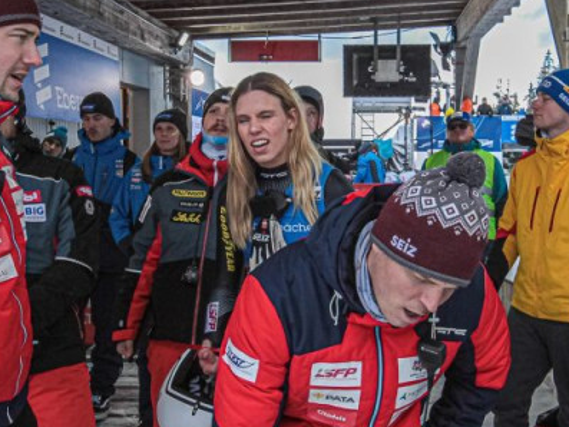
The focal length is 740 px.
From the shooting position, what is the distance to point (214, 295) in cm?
267

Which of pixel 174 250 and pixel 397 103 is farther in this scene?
pixel 397 103

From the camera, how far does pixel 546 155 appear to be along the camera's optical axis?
127 inches

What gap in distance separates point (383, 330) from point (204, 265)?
138 centimetres

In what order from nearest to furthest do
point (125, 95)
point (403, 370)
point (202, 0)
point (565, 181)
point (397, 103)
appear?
point (403, 370), point (565, 181), point (202, 0), point (125, 95), point (397, 103)

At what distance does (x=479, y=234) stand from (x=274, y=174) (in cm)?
133

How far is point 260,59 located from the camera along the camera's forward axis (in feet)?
49.7

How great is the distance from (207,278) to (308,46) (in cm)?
1278

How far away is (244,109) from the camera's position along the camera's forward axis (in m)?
2.65

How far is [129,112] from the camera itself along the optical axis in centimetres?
1356

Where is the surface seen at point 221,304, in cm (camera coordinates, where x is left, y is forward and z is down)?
(22, 263, 32)

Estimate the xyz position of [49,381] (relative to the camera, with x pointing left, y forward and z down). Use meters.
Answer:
(0.83, 2.69, 0.60)

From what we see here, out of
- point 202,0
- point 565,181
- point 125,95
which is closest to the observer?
point 565,181

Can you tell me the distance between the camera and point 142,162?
18.2ft

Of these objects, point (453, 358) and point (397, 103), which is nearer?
point (453, 358)

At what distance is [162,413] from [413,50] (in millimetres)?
12811

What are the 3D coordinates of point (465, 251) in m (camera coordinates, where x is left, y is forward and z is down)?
(-0.35, 1.41, 0.07)

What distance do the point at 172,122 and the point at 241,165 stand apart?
2.98 meters

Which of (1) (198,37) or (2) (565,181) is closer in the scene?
(2) (565,181)

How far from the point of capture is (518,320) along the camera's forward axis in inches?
129

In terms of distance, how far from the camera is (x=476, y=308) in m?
1.75

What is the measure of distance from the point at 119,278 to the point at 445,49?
925 cm

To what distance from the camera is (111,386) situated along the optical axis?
5.31 m
